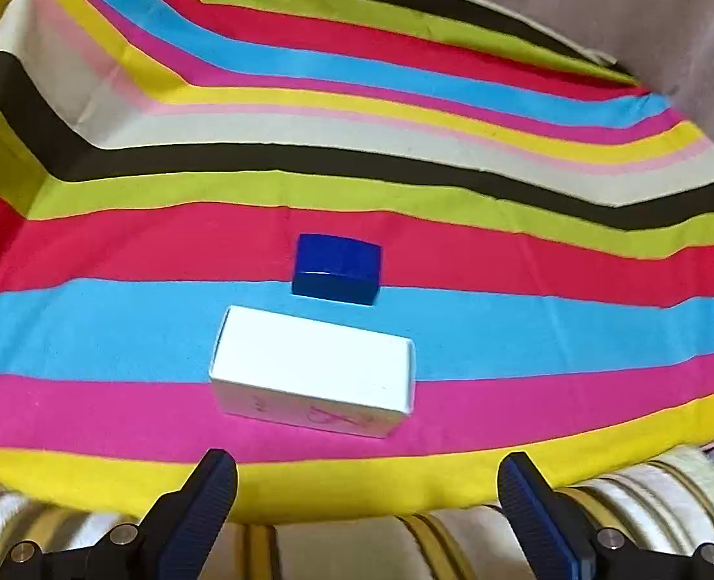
The scene depth at the striped cloth located at [437, 94] is 46.8cm.
As the crow flies, the small dark blue box located at [337, 271] to the striped cloth located at [437, 94] is 37.3cm.
Measured from the camera, the small dark blue box located at [337, 271] is 21.4cm away.
Of the white box located at [311, 379] and pixel [538, 418], the camera is closer to the white box located at [311, 379].
